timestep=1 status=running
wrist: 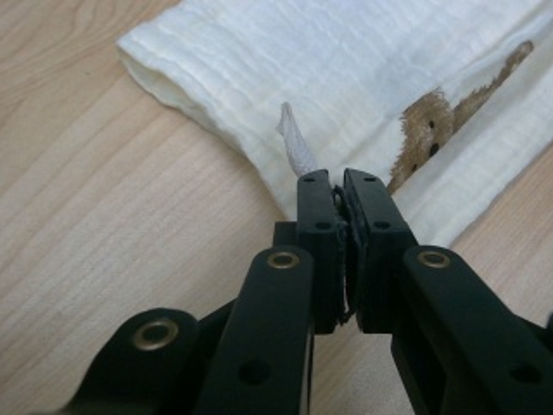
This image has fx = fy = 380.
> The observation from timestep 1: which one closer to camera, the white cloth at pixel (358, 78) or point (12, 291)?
Point (12, 291).
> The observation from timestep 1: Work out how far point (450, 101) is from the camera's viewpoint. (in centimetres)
14 centimeters.
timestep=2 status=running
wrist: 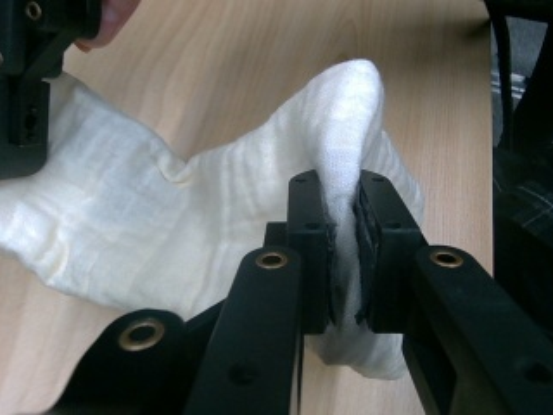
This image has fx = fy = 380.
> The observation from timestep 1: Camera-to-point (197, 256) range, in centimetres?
13 centimeters.
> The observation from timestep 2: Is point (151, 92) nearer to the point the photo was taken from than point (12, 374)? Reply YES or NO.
NO.
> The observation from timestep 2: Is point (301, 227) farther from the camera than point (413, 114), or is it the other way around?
Point (413, 114).
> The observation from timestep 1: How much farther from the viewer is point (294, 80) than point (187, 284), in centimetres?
2 centimeters.
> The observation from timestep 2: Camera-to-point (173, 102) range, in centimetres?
26 centimeters.
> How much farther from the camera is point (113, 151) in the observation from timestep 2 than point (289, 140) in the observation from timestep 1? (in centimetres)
4 centimeters.
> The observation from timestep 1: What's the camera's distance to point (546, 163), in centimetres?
14 centimeters.
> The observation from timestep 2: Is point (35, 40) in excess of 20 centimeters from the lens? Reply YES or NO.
NO.
